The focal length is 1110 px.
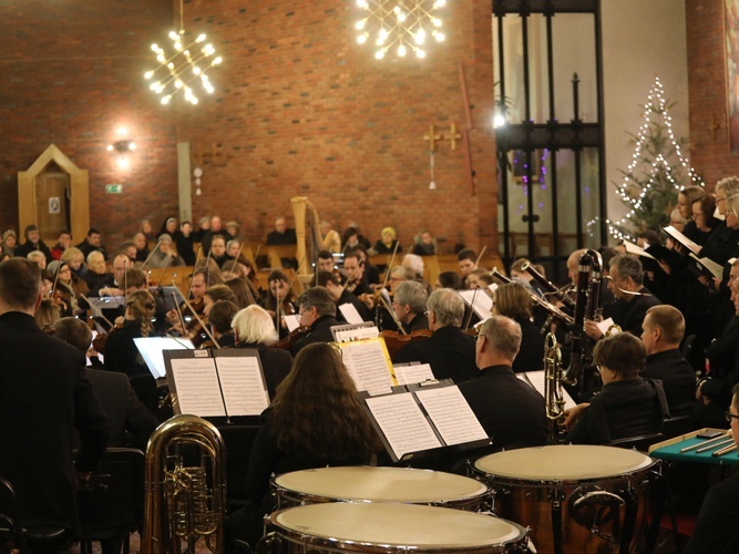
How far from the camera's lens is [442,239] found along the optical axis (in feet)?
56.7

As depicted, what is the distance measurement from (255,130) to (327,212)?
2.09m

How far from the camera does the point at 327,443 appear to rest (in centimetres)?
463

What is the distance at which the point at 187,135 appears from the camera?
2034 centimetres

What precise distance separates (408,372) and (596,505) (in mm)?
1881

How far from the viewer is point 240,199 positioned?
1957cm

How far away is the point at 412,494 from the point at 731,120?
48.4ft

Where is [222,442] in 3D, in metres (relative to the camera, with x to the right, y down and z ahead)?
(-0.55, 0.61, 4.11)

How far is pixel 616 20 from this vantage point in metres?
18.4

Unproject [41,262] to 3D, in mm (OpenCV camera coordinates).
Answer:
(-4080, -186, 13792)

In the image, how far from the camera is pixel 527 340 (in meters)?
7.43

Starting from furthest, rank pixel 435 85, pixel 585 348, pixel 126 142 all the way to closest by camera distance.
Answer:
pixel 126 142 → pixel 435 85 → pixel 585 348

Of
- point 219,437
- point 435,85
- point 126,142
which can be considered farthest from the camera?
point 126,142

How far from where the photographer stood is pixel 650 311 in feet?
20.5

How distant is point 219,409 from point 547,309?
2174 mm

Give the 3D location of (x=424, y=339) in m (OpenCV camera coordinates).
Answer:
(0.35, 0.39, 6.93)

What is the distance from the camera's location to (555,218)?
17846mm

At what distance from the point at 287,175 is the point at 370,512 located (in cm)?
1565

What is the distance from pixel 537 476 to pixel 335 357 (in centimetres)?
100

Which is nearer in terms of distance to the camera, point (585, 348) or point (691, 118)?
point (585, 348)

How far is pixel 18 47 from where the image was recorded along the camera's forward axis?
69.4ft

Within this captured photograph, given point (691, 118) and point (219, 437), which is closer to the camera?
point (219, 437)
